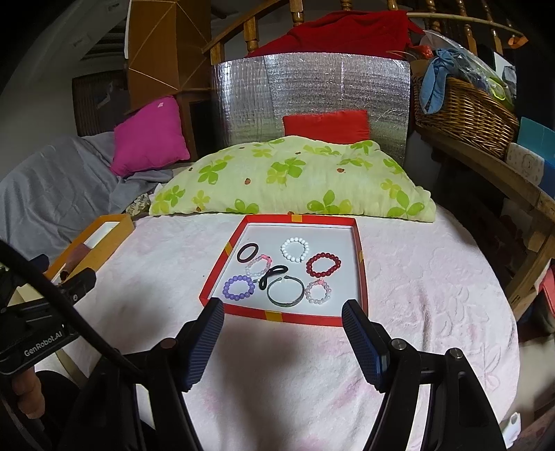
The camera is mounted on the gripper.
**Question:** Tell me how far into the scene point (236, 238) sits, measured from the camera.
**Answer:** 46.8 cm

**Question:** Measured from the camera, is point (267, 418) farther than point (327, 267)? Reply YES or NO.
**Answer:** NO

**Question:** please estimate depth for point (323, 208)
**Answer:** 53.6 cm

